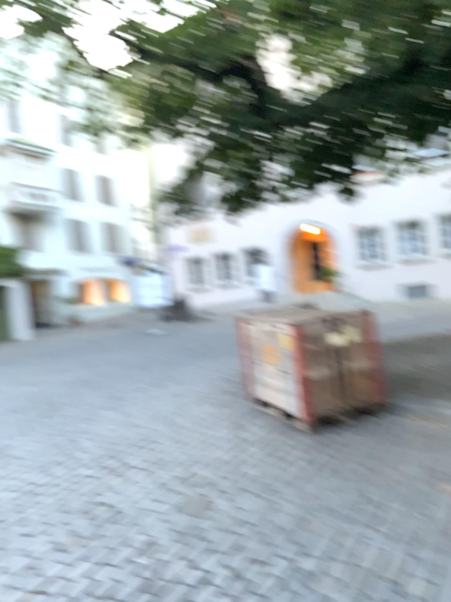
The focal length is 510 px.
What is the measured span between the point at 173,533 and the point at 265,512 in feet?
1.77

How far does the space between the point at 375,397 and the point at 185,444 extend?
1682mm

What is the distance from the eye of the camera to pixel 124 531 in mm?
2930

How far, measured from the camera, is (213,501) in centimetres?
318

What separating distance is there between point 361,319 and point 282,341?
73 centimetres

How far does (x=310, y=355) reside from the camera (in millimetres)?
4680

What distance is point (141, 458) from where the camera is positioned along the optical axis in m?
4.06

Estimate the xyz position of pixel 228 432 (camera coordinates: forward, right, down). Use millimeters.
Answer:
(4512, 30, 1233)

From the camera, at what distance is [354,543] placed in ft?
8.25

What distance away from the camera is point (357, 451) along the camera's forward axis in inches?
150

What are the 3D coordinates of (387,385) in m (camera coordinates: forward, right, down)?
(4.44, 1.43, 0.80)

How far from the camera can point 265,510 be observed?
2.98 metres

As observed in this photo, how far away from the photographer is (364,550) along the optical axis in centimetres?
244

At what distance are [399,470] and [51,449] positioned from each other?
2.86 metres

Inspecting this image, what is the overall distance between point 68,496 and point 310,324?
2441 mm

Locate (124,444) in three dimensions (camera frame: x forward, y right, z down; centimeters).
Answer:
(439, -87, 130)

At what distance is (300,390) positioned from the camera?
14.7ft
